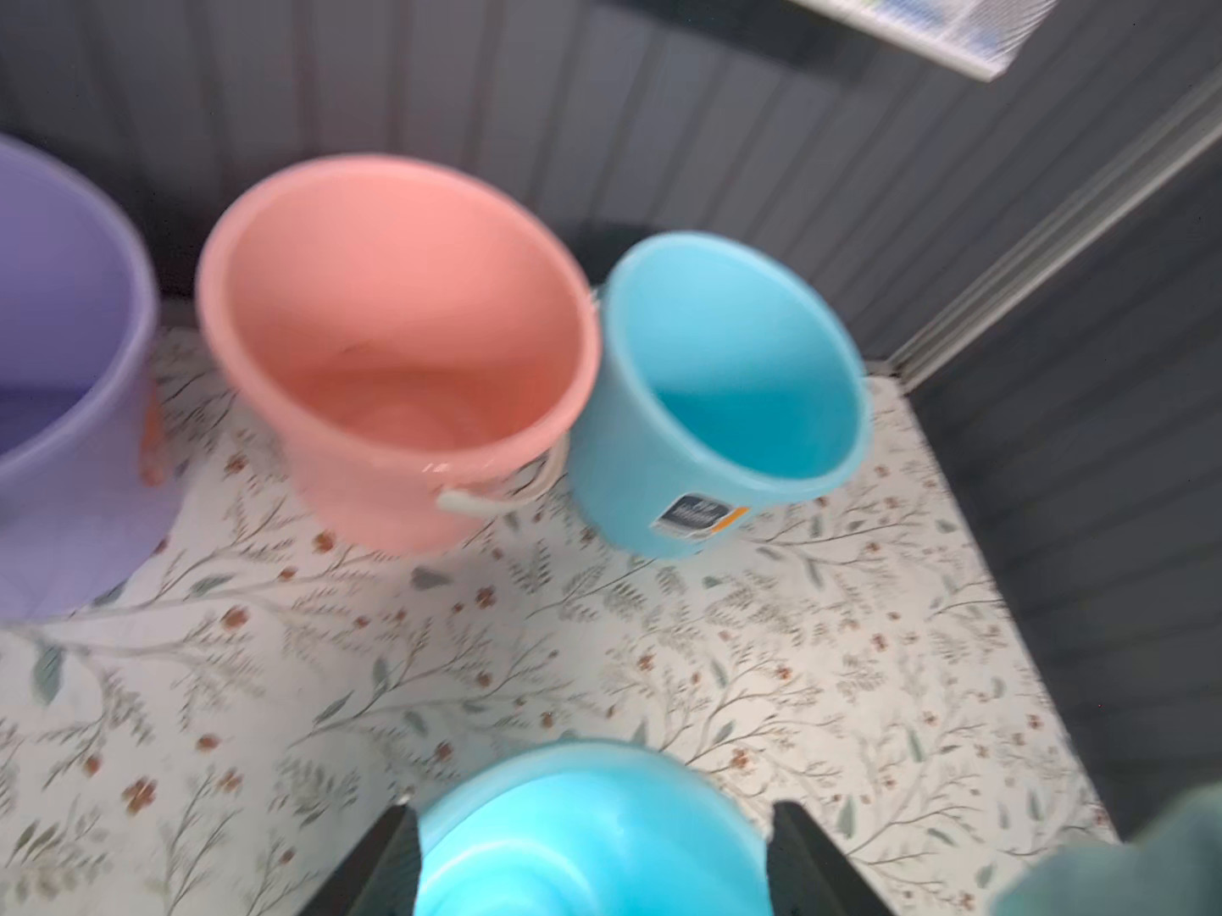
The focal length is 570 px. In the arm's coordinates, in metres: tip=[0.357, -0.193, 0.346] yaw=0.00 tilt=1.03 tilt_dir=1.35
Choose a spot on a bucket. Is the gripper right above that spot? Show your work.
Bucket: at (587, 896)
Where the gripper would land: (409, 852)
Error right in the image ≈ 0.112 m
Error up in the image ≈ -0.023 m
Image right, in the arm's axes = (cos(yaw), sin(yaw)) = (cos(0.00), sin(0.00)) = (1.000, 0.000)
Image up, in the arm's axes = (-sin(yaw), cos(yaw)) = (0.000, 1.000)
Move = error right * image right + error up * image up = 0.112 * (1.000, 0.000) + (-0.023) * (0.000, 1.000) = (0.112, -0.023) m
New position = tip + move = (0.357, -0.193) + (0.112, -0.023) = (0.469, -0.216) m
Distance to move = sqrt(0.112^2 + (-0.023)^2) = 0.114 m
Lined up (within 0.02 m)? 0.114 >= 0.02, so no
